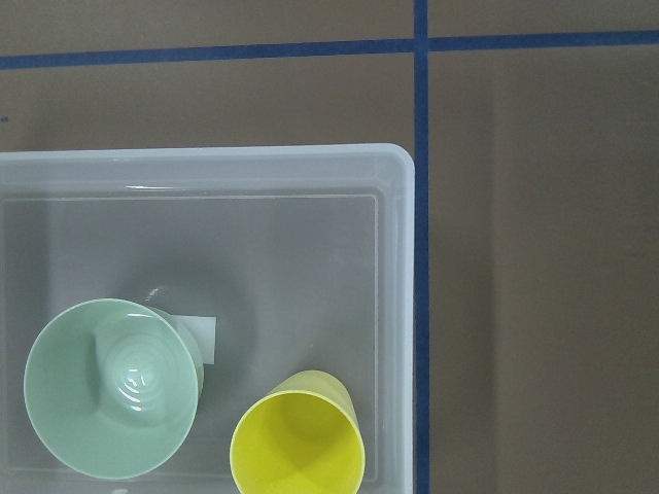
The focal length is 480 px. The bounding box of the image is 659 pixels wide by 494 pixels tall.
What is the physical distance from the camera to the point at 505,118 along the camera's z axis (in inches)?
13.38

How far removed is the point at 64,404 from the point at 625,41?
1.528ft

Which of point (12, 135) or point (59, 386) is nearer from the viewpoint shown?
point (59, 386)

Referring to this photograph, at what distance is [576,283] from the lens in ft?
1.109

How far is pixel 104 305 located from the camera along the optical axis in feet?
1.054

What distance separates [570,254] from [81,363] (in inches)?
14.12

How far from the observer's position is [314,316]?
0.349m

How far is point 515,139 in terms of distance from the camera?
0.340m

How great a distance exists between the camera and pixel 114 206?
1.173ft

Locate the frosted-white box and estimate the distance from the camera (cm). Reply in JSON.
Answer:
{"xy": [402, 258], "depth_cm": 25.5}

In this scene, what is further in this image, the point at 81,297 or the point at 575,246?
the point at 81,297

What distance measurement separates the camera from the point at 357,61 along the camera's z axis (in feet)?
1.136

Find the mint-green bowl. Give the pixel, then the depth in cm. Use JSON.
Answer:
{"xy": [111, 386], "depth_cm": 35.3}

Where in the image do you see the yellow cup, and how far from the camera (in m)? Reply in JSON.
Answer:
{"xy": [297, 442], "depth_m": 0.337}

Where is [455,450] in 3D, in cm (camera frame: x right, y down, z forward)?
(9.0, 14.4, 34.4)

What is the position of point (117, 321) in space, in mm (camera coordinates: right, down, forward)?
(-157, 53, 354)

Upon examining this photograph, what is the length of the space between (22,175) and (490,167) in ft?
1.025

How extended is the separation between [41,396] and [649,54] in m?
0.478

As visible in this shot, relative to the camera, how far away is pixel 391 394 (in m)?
0.342
